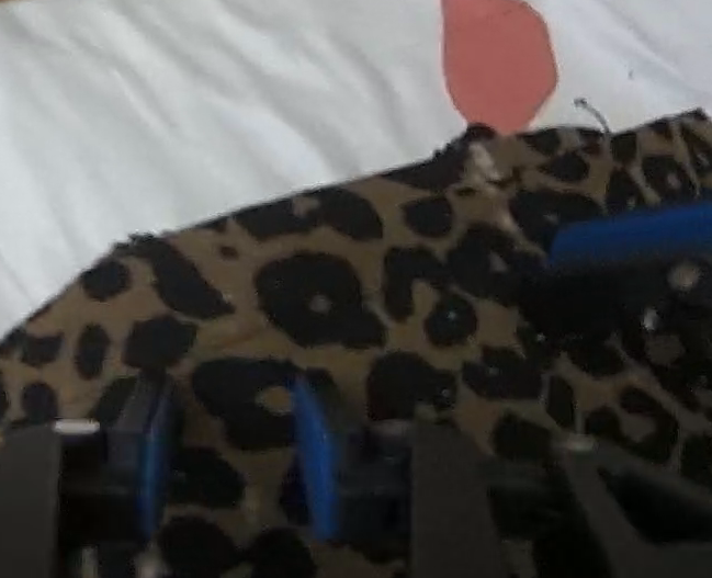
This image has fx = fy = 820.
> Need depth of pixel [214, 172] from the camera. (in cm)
24.8 cm from the camera.
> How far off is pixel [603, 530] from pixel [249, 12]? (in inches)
approx 9.8 in
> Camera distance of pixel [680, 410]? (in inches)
Its depth is about 8.2 in.
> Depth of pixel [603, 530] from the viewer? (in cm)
7.9 cm.
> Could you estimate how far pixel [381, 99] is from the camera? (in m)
It's 0.276 m away.
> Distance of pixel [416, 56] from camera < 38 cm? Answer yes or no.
Yes.
